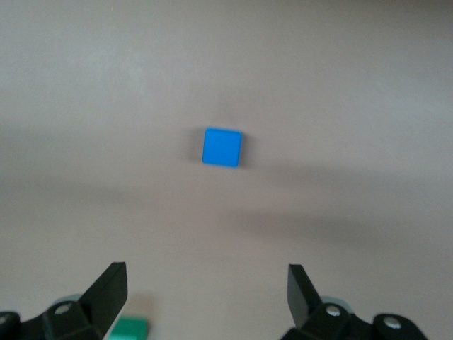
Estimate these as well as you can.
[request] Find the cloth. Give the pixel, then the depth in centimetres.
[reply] I can't tell, because I don't see any cloth.
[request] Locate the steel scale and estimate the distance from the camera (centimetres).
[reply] I can't find the steel scale in this picture.
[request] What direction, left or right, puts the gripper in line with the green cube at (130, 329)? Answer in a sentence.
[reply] From the hand's current position, the green cube at (130, 329) is to the left.
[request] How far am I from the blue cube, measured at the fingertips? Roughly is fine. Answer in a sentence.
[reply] The blue cube lies roughly 22 cm from the fingertips.
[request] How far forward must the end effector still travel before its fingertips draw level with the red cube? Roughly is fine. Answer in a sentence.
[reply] No red cube in view, so I can't say.
